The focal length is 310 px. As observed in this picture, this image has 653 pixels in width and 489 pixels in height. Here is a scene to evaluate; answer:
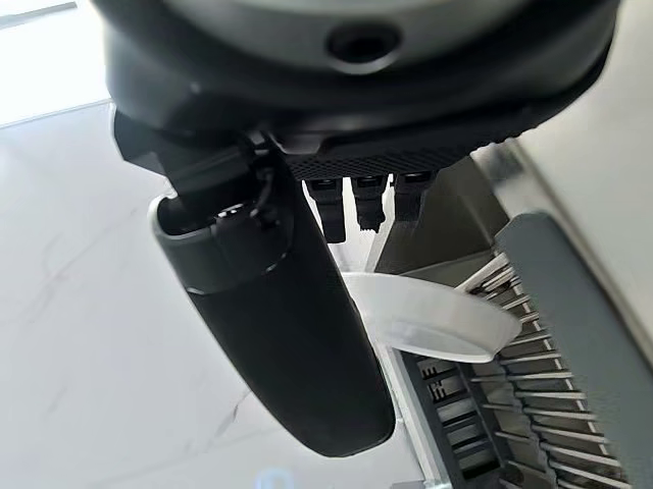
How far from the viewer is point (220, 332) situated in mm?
66

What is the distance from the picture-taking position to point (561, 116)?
0.378 ft

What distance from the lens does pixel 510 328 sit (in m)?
0.23

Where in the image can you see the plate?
(429, 315)

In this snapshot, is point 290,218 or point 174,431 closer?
point 290,218

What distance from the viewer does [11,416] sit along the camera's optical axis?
51.9 cm

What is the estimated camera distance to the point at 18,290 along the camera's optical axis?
0.60m

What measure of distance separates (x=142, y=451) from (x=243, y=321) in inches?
23.84

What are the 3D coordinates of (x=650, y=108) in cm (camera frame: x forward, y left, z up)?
(8.8, -9.4, 4.2)

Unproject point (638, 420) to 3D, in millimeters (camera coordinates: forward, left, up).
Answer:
(110, -113, -61)

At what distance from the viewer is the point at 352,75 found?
1.74 inches

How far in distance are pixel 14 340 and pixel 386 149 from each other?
2.633ft

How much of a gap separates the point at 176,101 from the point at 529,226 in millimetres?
149

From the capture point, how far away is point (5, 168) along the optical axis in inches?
27.91

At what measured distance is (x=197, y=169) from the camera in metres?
0.06

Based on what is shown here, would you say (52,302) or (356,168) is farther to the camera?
(52,302)

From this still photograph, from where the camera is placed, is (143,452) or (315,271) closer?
(315,271)

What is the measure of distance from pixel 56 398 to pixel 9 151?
613 mm
